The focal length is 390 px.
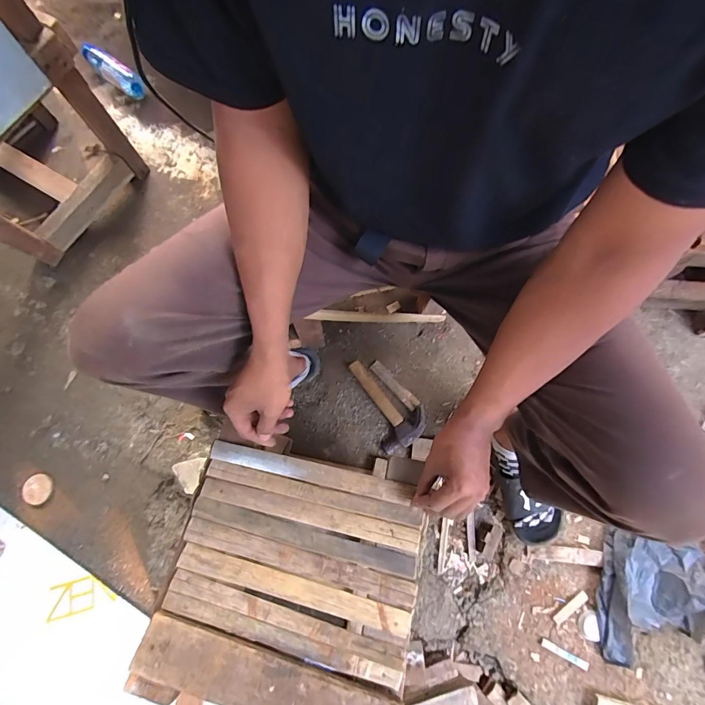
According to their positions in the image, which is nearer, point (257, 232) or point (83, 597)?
point (257, 232)

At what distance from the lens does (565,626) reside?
29.89 inches

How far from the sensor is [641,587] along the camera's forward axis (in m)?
0.737

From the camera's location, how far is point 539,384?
41.4 cm

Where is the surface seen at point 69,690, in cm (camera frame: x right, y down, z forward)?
(-52.5, 62.7, 71.7)

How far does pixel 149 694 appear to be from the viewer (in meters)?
0.442

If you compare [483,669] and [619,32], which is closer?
[619,32]

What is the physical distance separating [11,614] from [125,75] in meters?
1.266

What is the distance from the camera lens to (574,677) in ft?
2.418

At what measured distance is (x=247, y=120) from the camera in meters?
0.342

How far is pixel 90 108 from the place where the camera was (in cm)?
77.7

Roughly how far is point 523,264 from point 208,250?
36.5 centimetres

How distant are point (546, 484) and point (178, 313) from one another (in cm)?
60.2

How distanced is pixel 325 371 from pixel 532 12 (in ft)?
2.478

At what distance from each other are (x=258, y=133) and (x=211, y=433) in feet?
2.259

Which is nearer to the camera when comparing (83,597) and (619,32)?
(619,32)

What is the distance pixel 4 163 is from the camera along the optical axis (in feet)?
3.072

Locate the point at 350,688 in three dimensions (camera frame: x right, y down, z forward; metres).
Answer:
(-0.002, 0.377, 0.433)

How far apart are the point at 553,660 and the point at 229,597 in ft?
2.201

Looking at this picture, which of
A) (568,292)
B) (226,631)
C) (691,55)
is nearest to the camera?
(691,55)

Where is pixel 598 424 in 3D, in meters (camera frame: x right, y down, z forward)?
(0.243, 0.072, 0.382)

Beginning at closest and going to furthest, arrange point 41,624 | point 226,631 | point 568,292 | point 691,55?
point 691,55 < point 568,292 < point 226,631 < point 41,624

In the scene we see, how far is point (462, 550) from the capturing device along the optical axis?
81.4 cm
